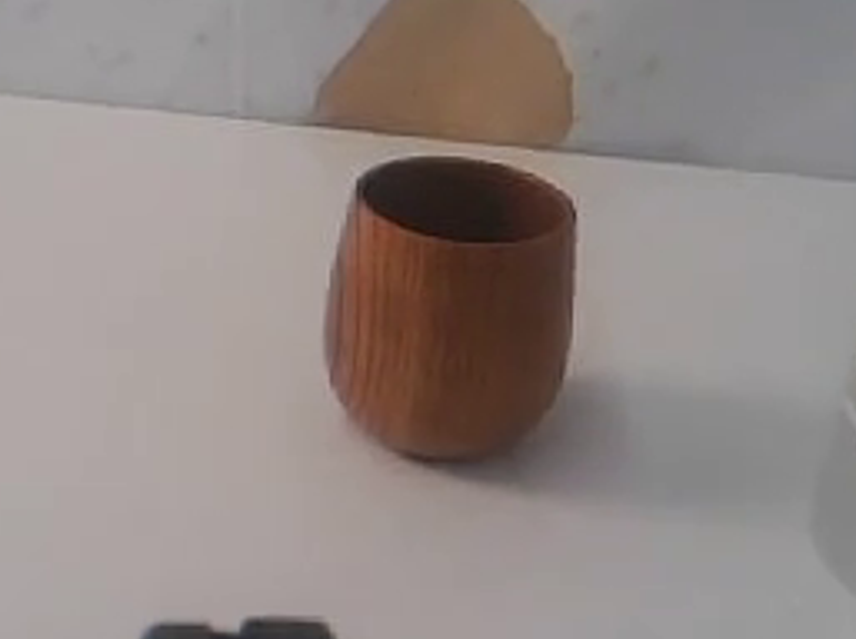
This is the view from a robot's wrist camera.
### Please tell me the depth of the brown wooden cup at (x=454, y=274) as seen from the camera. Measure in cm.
Looks like 46.2 centimeters.

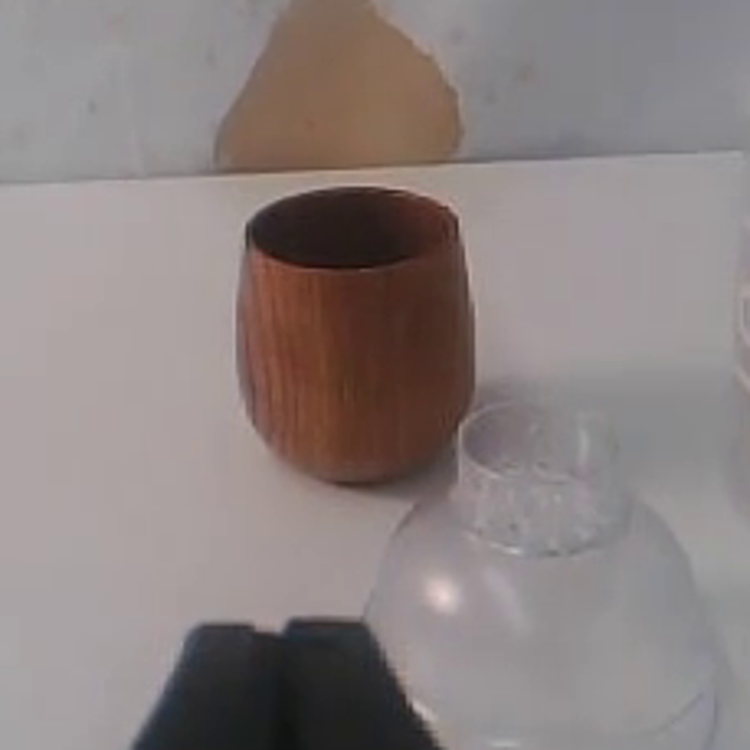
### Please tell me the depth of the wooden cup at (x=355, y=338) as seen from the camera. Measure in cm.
Looks like 47.2 centimeters.

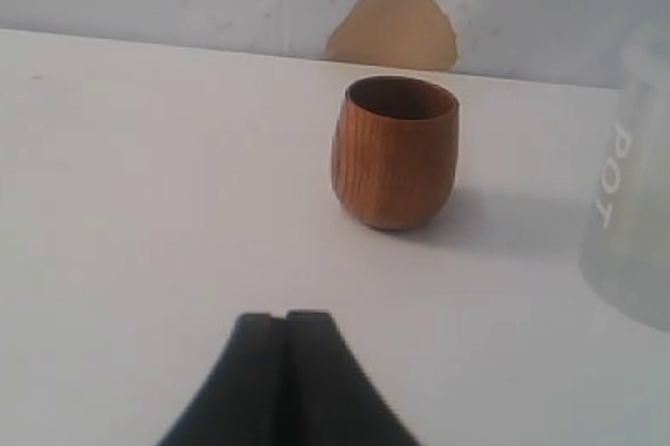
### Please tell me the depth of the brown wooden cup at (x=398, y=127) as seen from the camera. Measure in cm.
Looks like 46.0 centimeters.

